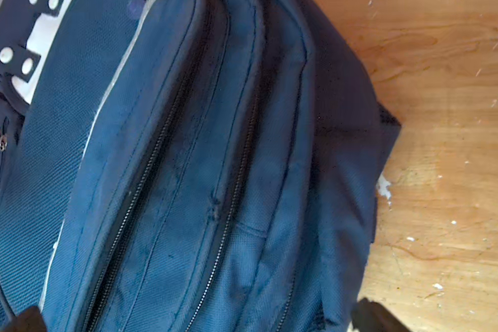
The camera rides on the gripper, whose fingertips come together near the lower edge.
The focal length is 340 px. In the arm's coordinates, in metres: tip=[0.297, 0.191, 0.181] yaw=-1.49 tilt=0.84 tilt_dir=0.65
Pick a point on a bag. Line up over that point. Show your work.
Bag: at (172, 135)
Spot straight below the gripper: (296, 263)
Offset right in the picture ≈ -0.054 m
Offset up in the picture ≈ 0.063 m
Picture right, in the arm's axes = (cos(yaw), sin(yaw)) = (cos(-1.49), sin(-1.49)) = (0.081, -0.997)
Picture up, in the arm's axes = (-sin(yaw), cos(yaw)) = (0.997, 0.081)
Move = offset right * picture right + offset up * picture up = -0.054 * (0.081, -0.997) + 0.063 * (0.997, 0.081) = (0.058, 0.059) m
Target = tip + move = (0.297, 0.191) + (0.058, 0.059) = (0.355, 0.250) m
Distance to move = sqrt(0.058^2 + 0.059^2) = 0.083 m
Lined up before the move (within 0.02 m)? 0.083 >= 0.02, so no
